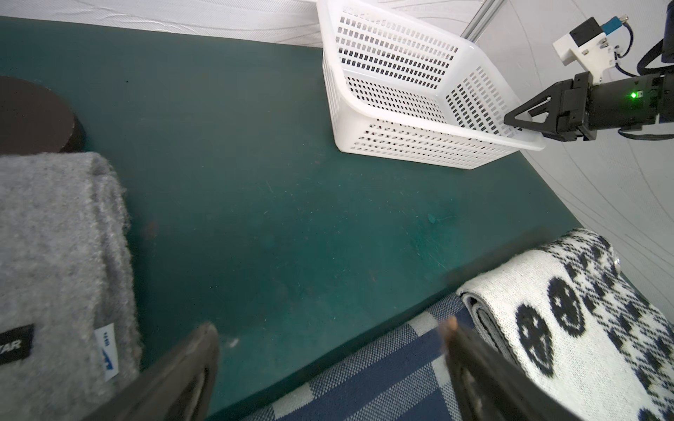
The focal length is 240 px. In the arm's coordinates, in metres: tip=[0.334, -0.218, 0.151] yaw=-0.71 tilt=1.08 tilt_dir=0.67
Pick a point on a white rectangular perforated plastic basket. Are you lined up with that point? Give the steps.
White rectangular perforated plastic basket: at (419, 141)
Where the gripper would land, going straight down: (280, 354)
Offset right in the image: about 0.153 m
Offset up in the image: about 0.239 m
Image right, in the arm's axes = (cos(yaw), sin(yaw)) = (cos(-0.71), sin(-0.71)) = (0.758, -0.652)
Image up, in the arm's axes = (-sin(yaw), cos(yaw)) = (0.652, 0.758)
Move = offset right * image right + offset up * image up = 0.153 * (0.758, -0.652) + 0.239 * (0.652, 0.758) = (0.272, 0.081) m
New position = tip + move = (0.334, -0.218) + (0.272, 0.081) = (0.606, -0.137) m
Distance to move = sqrt(0.272^2 + 0.081^2) = 0.284 m
Lined up (within 0.02 m)? 0.284 >= 0.02, so no
